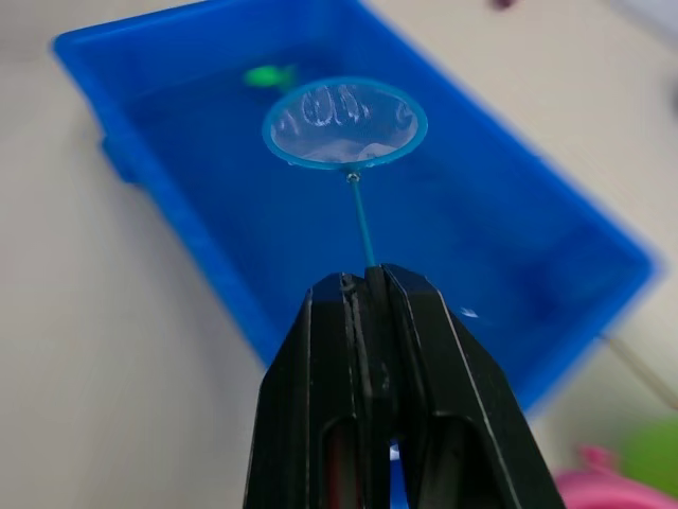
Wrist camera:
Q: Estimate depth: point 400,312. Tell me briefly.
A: The camera sees point 400,312 at a depth of 7.0 centimetres.
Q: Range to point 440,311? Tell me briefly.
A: Measured from the camera, point 440,311 is 6.9 centimetres away.
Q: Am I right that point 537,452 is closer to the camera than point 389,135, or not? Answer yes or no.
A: Yes
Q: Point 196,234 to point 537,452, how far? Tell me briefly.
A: Between point 196,234 and point 537,452, the distance is 17.8 centimetres.
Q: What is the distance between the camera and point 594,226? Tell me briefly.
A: The z-distance from the camera to point 594,226 is 23.1 centimetres.
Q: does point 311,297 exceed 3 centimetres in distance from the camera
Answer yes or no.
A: Yes
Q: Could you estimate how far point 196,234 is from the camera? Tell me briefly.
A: The estimated depth of point 196,234 from the camera is 20.1 centimetres.
